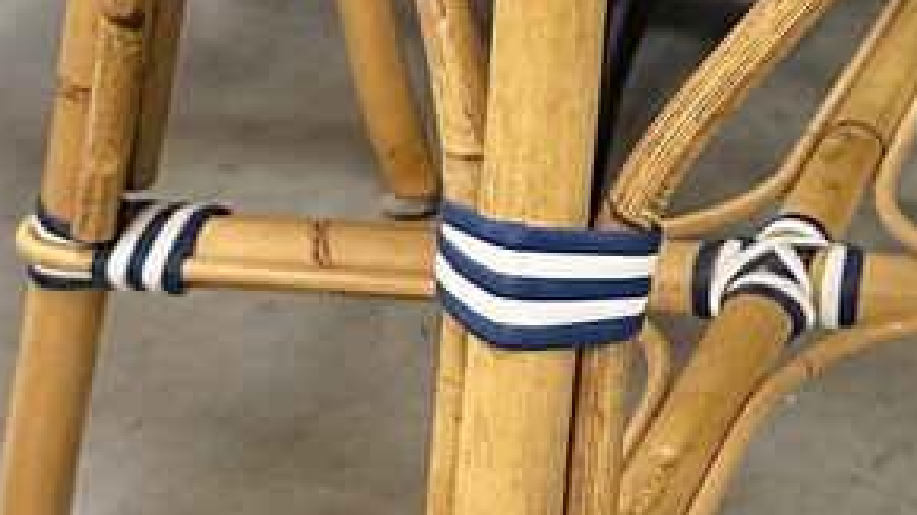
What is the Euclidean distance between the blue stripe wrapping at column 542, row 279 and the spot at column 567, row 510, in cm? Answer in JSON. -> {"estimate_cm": 6.5}
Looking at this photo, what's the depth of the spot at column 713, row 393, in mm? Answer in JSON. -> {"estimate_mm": 1099}
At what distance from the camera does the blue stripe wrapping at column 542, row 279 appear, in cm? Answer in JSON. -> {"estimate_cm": 95.7}
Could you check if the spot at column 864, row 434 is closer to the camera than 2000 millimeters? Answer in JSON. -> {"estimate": true}
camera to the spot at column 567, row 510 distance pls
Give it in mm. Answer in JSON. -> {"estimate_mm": 974}
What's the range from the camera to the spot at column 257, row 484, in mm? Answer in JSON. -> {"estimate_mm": 1282}
